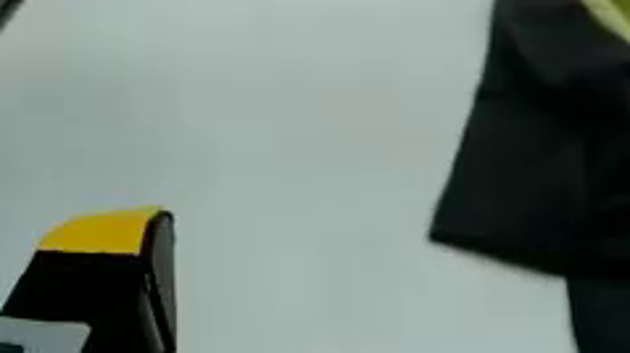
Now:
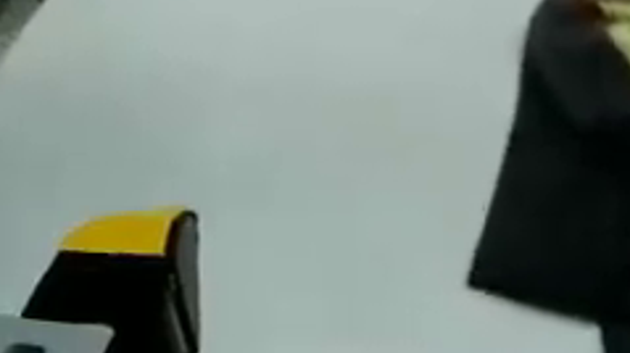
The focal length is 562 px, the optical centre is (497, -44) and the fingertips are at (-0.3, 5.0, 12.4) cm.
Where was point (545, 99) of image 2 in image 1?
[515, 62]
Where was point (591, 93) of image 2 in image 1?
[561, 53]
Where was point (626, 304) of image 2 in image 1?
[593, 256]
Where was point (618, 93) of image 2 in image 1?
[586, 51]
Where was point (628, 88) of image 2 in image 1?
[596, 44]
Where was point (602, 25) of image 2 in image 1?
out of view
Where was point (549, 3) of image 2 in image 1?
out of view
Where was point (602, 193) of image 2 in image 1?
[569, 148]
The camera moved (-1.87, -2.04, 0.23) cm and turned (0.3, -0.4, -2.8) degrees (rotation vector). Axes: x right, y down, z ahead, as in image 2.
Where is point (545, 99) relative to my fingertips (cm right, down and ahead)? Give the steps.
In image 1: (515, 62)
Lens distortion: too large to triangulate
Estimated depth ≈ 30.8 cm
Right of the camera ≈ 2.7 cm
Down from the camera ≈ 8.0 cm
Offset = (right, down, depth) − fingertips = (2.7, 8.0, 30.8) − (-0.3, 5.0, 12.4) = (3.0, 3.0, 18.4) cm
Between the fingers? no
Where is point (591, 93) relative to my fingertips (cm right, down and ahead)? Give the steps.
In image 1: (561, 53)
Lens distortion: too large to triangulate
Estimated depth ≈ 28.9 cm
Right of the camera ≈ 5.0 cm
Down from the camera ≈ 7.3 cm
Offset = (right, down, depth) − fingertips = (5.0, 7.3, 28.9) − (-0.3, 5.0, 12.4) = (5.3, 2.3, 16.5) cm
Between the fingers? no
